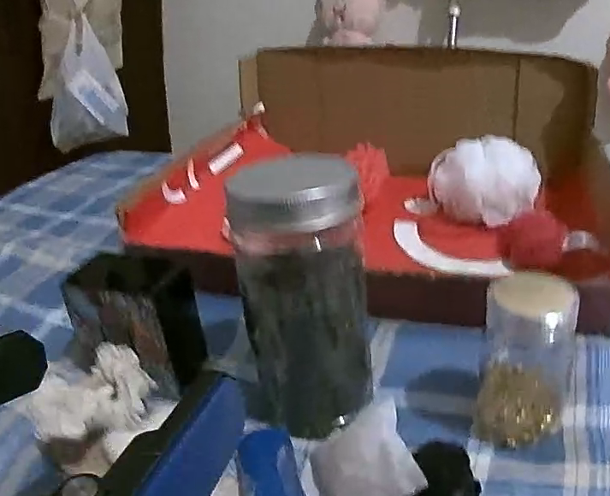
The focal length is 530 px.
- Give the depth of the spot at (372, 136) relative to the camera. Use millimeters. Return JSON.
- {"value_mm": 547}
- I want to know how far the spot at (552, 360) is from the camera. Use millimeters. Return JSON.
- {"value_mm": 201}
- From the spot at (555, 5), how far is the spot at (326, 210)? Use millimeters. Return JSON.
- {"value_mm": 1225}
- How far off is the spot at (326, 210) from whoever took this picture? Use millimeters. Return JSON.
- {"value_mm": 197}
